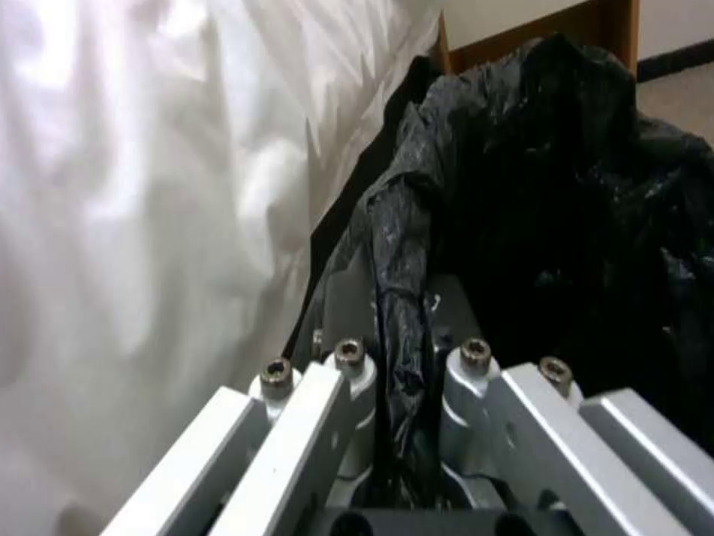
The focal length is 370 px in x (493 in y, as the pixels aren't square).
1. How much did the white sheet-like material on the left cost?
The photo doesn't show its price, so I can't tell.
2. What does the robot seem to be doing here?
It seems to be gripping or handling the edge of a black plastic bag, perhaps to open or move it.
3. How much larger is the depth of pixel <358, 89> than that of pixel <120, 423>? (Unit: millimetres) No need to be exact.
270 mm
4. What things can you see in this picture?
I can see a metal gripper, a crinkly black plastic bag, a white sheet-like material, and part of a brown wooden item near a pale wall.
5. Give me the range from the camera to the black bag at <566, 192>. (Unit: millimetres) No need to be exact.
180 mm
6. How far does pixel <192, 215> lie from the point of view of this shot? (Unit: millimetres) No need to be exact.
202 mm
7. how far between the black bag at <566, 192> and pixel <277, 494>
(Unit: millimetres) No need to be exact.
173 mm
